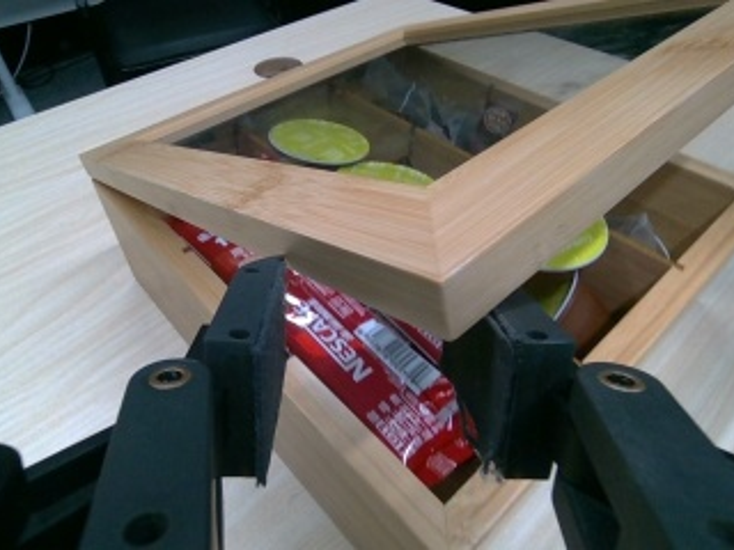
The actual distance between pixel [684, 49] and pixel [489, 376] is close to 12.8 centimeters.
Comparing pixel [108, 67] and pixel [354, 500], the more distant object is pixel [108, 67].
Pixel [684, 49] lies at roughly 15.0 centimeters from the camera.
Relative to the camera, pixel [489, 376] sits at a depth of 8.2 centimeters.
